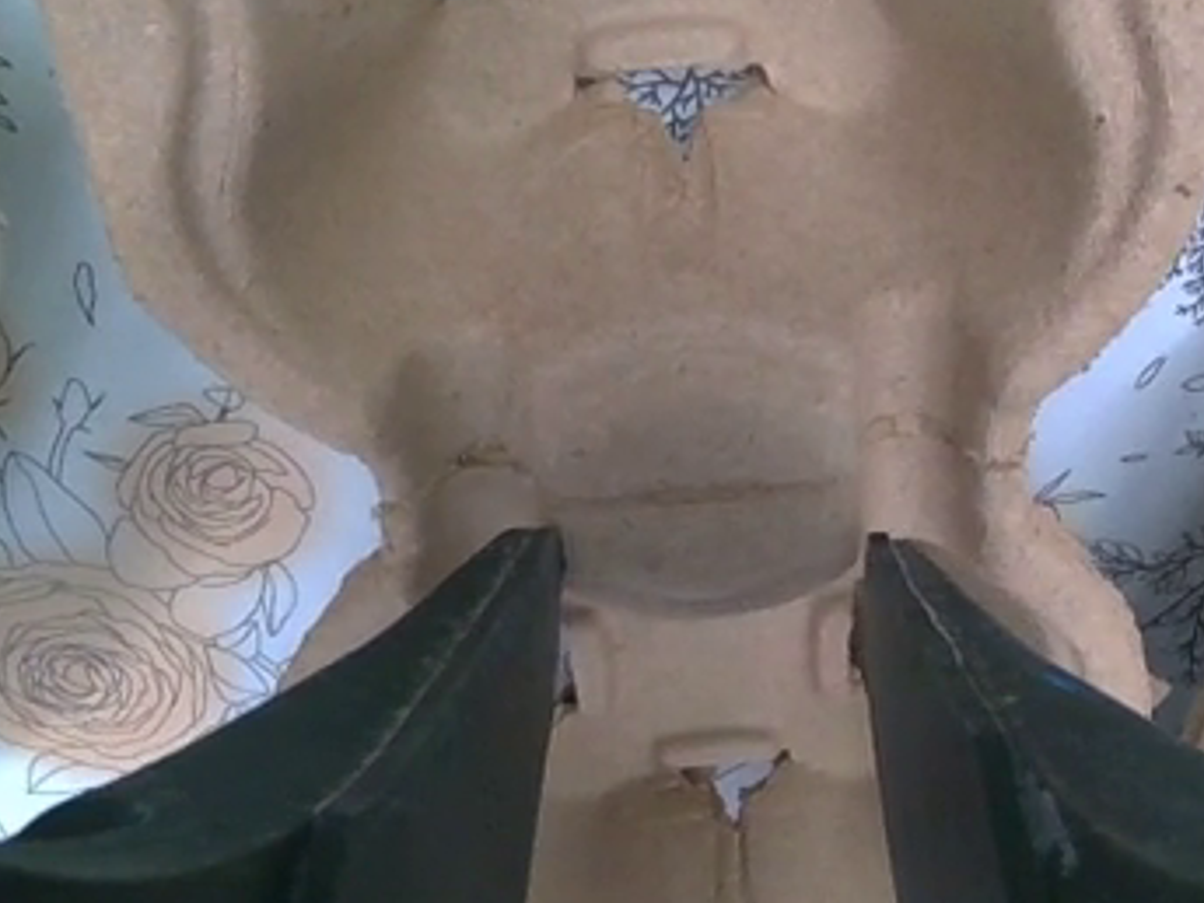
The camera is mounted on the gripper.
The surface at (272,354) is fifty-one millimetres above the table.
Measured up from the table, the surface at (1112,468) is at zero millimetres.
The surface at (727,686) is seventeen millimetres above the table.
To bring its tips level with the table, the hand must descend forty-six millimetres.
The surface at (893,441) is forty-five millimetres above the table.
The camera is one hundred sixty-five millimetres above the table.
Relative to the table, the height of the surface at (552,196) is twenty-two millimetres.
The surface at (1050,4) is forty-four millimetres above the table.
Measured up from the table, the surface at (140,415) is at zero millimetres.
